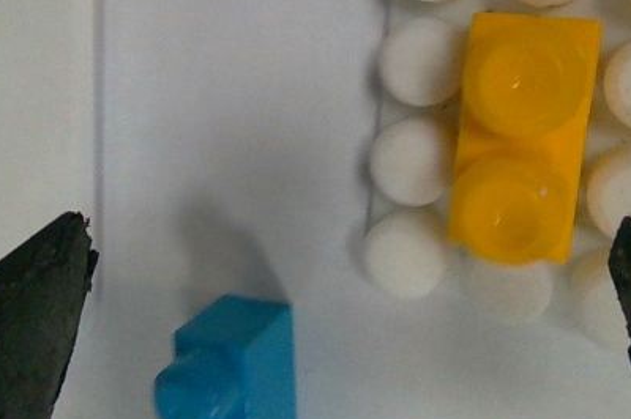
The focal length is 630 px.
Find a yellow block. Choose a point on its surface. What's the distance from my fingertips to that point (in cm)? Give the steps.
Where the fingertips would meet: pixel (345, 236), depth: about 10.2 cm
Yellow block: pixel (529, 65), depth: about 15.6 cm
Ahead = object depth - fingertip depth = 15.6 - 10.2 = 5.4 cm
Right of the fingertips: about 5.1 cm
Down from the fingertips: about -3.3 cm
Straight-line distance = sqrt(ahead^2 + right^2 + down^2) = sqrt(5.4^2 + 5.1^2 + (-3.3)^2) = 8.1 cm
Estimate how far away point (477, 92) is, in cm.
16.2
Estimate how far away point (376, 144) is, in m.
0.21
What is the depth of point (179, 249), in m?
0.27
